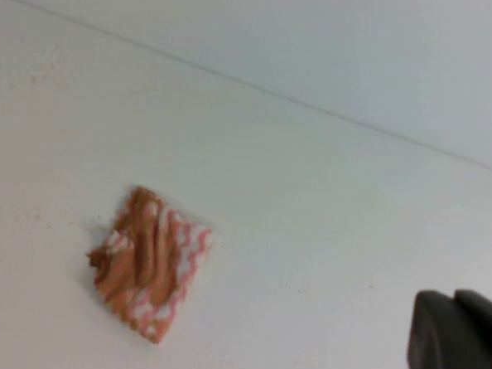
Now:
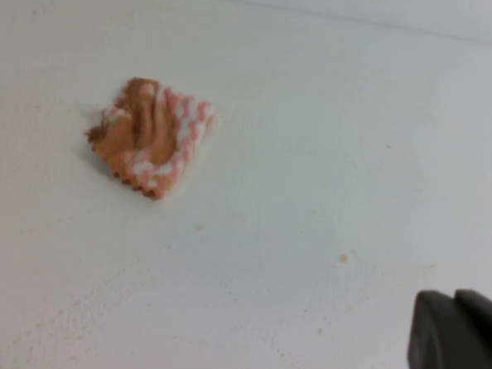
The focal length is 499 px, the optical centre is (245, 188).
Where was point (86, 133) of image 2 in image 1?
[88, 255]
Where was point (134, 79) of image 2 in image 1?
[138, 190]
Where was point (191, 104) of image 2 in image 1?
[193, 232]
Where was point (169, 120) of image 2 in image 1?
[170, 246]
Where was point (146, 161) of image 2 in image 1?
[146, 303]
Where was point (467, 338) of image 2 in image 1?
on the gripper
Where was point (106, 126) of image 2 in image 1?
[109, 258]
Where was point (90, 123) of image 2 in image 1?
[92, 242]
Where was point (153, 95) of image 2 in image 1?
[156, 218]
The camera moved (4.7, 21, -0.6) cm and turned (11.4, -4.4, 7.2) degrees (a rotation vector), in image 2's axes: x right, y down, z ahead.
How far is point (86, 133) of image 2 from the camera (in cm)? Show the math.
In image 1: (88, 255)
Lens distortion: small
With the camera's turn undone = (88, 255) rotated by (-11.4, 4.4, -7.2) degrees = (138, 375)
Parallax in y = 375 − 133 = 242 px
Pixels from centre = 375 − 188 = 187 px
Depth = (focal length × move down − pixels from centre × move ahead) ÷ parallax = (499 × 21 − 187 × (-0.6)) ÷ 242 = (10479 − (-112.2)) ÷ 242 = 10591.2 ÷ 242 = 43.8 cm
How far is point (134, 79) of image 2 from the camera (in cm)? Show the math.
In image 1: (138, 190)
Lens distortion: small
With the camera's turn undone = (138, 190) rotated by (-11.4, 4.4, -7.2) degrees = (183, 301)
Parallax in y = 301 − 79 = 222 px
Pixels from centre = 301 − 188 = 113 px
Depth = (focal length × move down − pixels from centre × move ahead) ÷ parallax = (499 × 21 − 113 × (-0.6)) ÷ 222 = (10479 − (-67.8)) ÷ 222 = 10546.8 ÷ 222 = 47.5 cm
